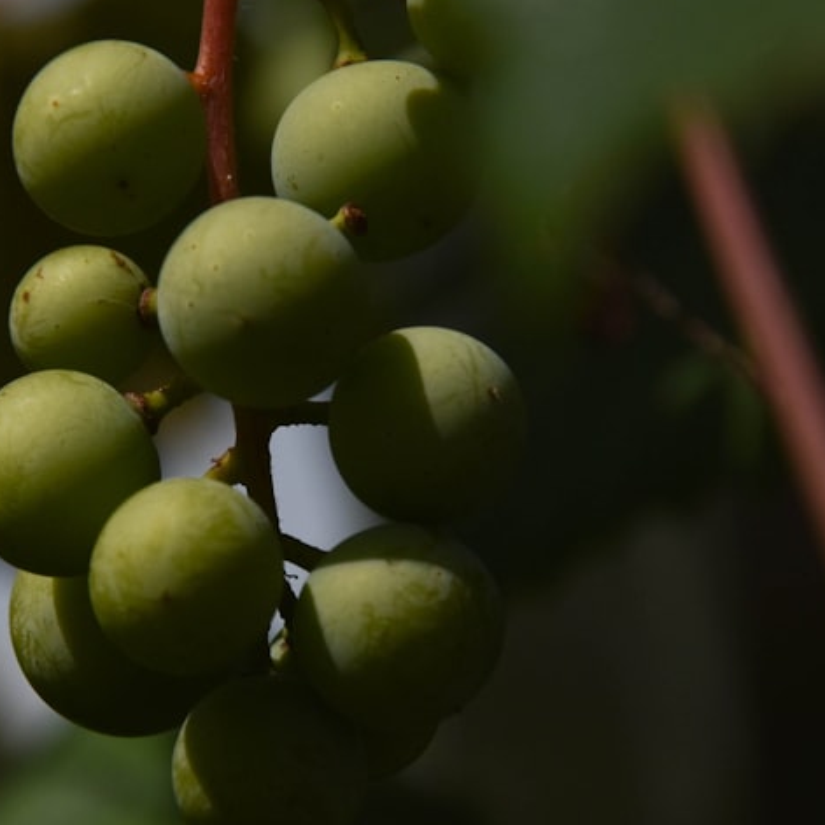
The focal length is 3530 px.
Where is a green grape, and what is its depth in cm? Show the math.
Position in the image: (261, 302)
Edges: (162, 263), (363, 340)
Apparent span = √((363 − 162)² + (340 − 263)²) = 215 px
Actual span ≈ 1.4 cm
Depth = focal length × actual span / apparent span = 3530 × 1.4 / 215 = 23.0 cm
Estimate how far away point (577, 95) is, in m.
0.183
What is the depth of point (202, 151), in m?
0.244
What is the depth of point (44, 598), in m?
0.246
